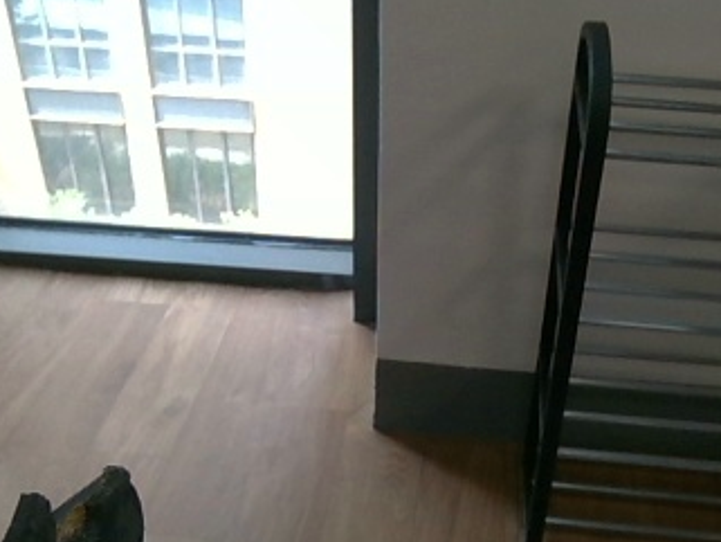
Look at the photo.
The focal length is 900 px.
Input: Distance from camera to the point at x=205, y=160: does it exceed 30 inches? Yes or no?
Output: yes
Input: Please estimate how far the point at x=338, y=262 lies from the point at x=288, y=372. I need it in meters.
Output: 0.262 meters
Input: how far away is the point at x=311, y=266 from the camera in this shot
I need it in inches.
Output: 54.8 inches
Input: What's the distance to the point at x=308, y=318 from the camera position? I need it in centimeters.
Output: 130.8 centimeters
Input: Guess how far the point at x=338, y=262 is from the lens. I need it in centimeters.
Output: 140.4 centimeters
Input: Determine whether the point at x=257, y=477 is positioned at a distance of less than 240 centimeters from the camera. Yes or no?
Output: yes
